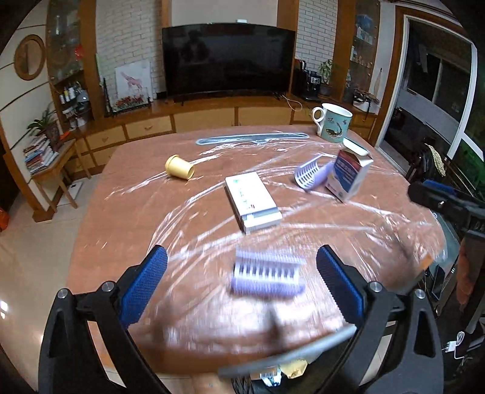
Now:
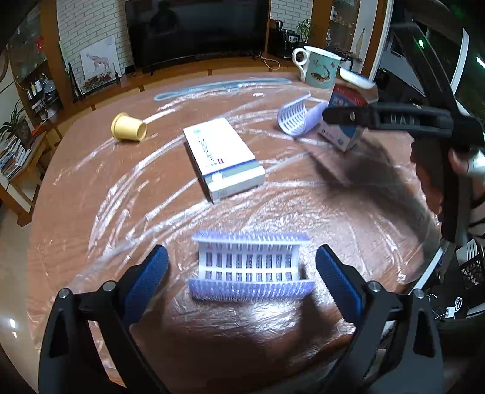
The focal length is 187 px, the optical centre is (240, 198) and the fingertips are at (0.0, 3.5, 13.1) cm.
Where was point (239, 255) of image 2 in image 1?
[260, 267]
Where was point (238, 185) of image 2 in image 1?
[263, 224]
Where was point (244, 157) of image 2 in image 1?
[269, 205]
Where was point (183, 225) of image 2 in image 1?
[224, 246]
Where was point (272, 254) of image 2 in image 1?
[281, 268]
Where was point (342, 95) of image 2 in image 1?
[343, 159]
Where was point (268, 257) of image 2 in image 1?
[279, 270]
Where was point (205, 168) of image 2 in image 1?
[242, 210]
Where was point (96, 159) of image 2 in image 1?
[149, 187]
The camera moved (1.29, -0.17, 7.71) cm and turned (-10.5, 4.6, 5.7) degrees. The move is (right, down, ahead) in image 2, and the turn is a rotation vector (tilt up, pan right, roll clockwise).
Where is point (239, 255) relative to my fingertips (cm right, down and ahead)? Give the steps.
Match in image 1: (260, 267)
Lens distortion: too large to triangulate
Depth ≈ 12.5 cm
Right of the camera = (x - centre x) · depth / focal length = (239 - 240) · 12.5 / 187 = -0.1 cm
Down from the camera = (y - centre y) · depth / focal length = (255 - 198) · 12.5 / 187 = 3.8 cm
From the fingertips = (right, down, depth) - fingertips = (-0.1, 3.8, 12.5) - (0.0, 3.5, 13.1) = (-0.1, 0.3, -0.6) cm
If I closed now, would that point be between the fingertips? yes
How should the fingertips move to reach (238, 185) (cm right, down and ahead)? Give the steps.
Match in image 1: (263, 224)
Lens distortion: too large to triangulate
Depth ≈ 15.3 cm
Right of the camera = (x - centre x) · depth / focal length = (238 - 240) · 15.3 / 187 = -0.2 cm
Down from the camera = (y - centre y) · depth / focal length = (185 - 198) · 15.3 / 187 = -1.1 cm
From the fingertips = (right, down, depth) - fingertips = (-0.2, -1.1, 15.3) - (0.0, 3.5, 13.1) = (-0.2, -4.6, 2.2) cm
If I closed now, would that point be between the fingertips? no
